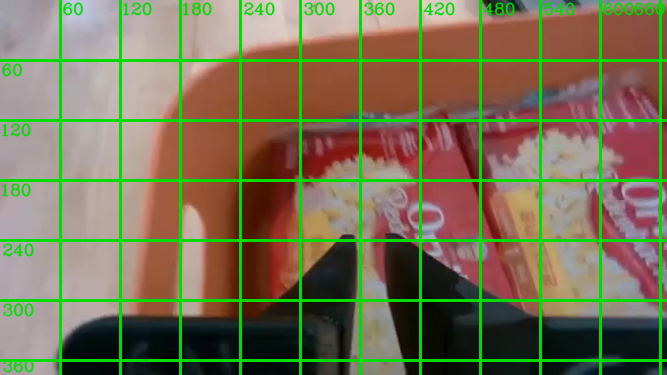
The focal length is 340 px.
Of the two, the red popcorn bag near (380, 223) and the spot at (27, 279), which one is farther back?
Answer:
the spot at (27, 279)
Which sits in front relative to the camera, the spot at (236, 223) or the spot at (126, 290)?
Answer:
the spot at (236, 223)
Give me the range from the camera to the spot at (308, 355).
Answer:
36 mm
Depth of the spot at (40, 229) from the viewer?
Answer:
245 mm
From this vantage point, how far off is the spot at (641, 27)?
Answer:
164 mm
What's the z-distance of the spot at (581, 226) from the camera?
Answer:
152 mm
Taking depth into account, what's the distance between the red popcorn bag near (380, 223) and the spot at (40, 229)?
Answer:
253 mm
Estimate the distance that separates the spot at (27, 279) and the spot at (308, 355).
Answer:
285 mm
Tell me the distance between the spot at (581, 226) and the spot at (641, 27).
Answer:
104 mm
